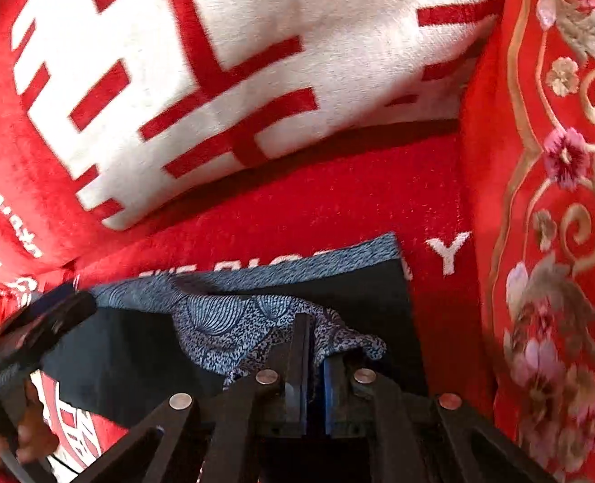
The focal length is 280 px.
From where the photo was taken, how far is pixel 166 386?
15.8 cm

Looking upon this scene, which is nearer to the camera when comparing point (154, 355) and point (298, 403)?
point (298, 403)

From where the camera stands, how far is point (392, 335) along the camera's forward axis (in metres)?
0.113

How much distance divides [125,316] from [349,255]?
0.191 metres

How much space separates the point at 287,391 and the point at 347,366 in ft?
0.079

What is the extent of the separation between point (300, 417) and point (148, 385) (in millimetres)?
162

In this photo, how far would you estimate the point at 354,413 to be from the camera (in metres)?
0.067

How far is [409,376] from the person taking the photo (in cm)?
10.1

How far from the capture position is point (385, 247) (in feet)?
0.434

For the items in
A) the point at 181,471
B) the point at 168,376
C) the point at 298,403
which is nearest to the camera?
the point at 181,471

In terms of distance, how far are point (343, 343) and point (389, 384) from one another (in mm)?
24

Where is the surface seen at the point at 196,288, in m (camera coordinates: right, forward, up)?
(-0.065, 0.171, -0.030)

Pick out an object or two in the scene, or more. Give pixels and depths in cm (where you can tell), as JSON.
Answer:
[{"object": "red floral embroidered quilt", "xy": [582, 215]}, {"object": "pants", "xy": [356, 292], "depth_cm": 13.0}]

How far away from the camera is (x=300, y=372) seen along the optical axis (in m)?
0.080

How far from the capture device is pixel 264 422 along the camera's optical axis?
0.066 meters

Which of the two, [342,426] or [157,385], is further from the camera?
[157,385]

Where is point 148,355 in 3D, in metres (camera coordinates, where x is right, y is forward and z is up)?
(-0.113, 0.174, -0.084)

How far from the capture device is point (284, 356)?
9.3 cm
